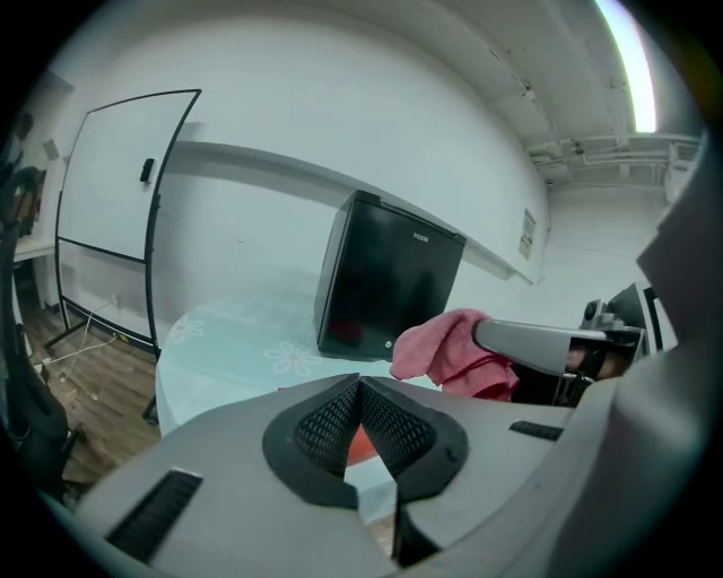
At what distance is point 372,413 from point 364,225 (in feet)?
1.30

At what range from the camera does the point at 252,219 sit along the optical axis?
2.730 feet

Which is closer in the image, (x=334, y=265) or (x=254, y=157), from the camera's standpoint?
(x=334, y=265)

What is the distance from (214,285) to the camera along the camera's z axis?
83.6 centimetres

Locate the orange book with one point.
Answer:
[359, 441]

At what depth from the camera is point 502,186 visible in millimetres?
1197

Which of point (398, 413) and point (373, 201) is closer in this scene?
point (398, 413)

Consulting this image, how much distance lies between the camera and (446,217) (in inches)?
41.85

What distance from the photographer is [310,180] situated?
0.87m

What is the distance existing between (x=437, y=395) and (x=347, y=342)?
42.4cm

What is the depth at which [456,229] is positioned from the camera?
1.13m

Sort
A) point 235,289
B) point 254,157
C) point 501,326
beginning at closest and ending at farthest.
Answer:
point 501,326 → point 254,157 → point 235,289

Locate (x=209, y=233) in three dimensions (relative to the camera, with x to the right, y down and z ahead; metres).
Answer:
(-0.872, -0.325, 0.764)

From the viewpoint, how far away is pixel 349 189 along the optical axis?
3.121 feet

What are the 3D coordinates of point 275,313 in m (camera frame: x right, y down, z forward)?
(-0.355, 0.099, 0.658)

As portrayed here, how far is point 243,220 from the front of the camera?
81.7cm

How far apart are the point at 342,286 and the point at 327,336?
15.1 centimetres

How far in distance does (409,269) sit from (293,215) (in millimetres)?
774

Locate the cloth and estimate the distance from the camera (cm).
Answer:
[449, 350], 14.0 cm
